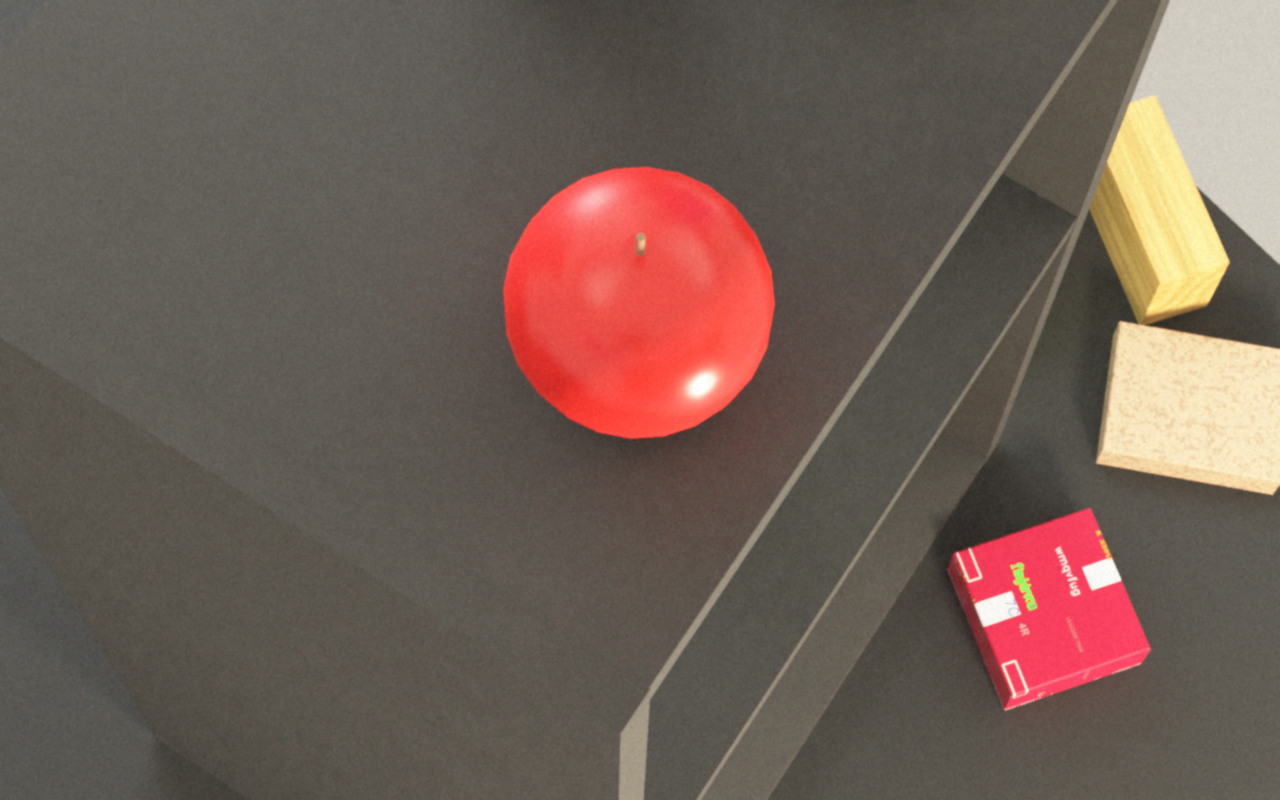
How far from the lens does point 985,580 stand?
4.641ft

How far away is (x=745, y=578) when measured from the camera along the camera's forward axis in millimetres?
1114

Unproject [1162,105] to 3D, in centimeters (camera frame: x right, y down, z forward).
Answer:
(45.4, -25.6, 242.0)

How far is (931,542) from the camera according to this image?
56.79 inches

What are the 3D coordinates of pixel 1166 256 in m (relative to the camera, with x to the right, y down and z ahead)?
(0.274, -0.075, 1.448)

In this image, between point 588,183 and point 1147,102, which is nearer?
point 588,183

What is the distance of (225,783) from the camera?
140.0 cm

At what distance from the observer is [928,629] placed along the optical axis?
4.709ft

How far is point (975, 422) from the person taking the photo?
4.668ft

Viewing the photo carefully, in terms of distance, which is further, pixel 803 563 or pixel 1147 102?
pixel 1147 102

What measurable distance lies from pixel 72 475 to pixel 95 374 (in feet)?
0.43

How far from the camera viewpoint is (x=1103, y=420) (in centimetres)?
146.9

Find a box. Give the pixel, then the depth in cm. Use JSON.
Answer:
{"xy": [1047, 608], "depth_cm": 141.0}

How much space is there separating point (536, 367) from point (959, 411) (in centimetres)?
67.5

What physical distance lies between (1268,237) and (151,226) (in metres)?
1.69

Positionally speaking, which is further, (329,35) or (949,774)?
(949,774)

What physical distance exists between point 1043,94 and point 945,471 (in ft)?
1.99

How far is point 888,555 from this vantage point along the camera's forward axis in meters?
1.43
